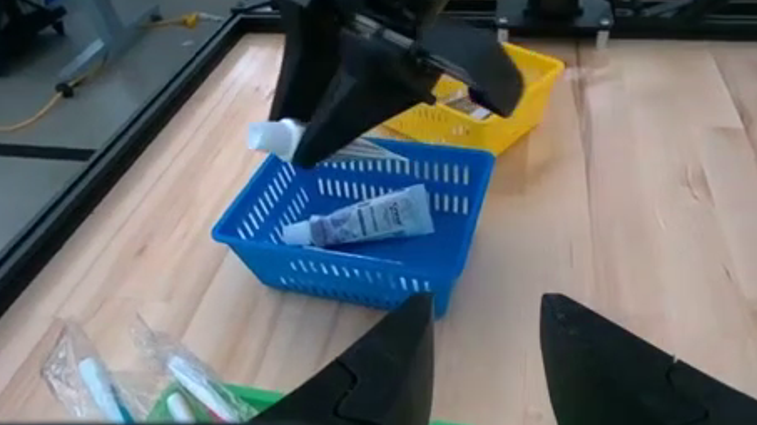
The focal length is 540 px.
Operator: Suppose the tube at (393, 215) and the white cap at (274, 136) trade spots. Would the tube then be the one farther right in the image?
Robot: no
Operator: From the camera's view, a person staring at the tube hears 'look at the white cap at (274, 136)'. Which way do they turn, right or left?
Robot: left
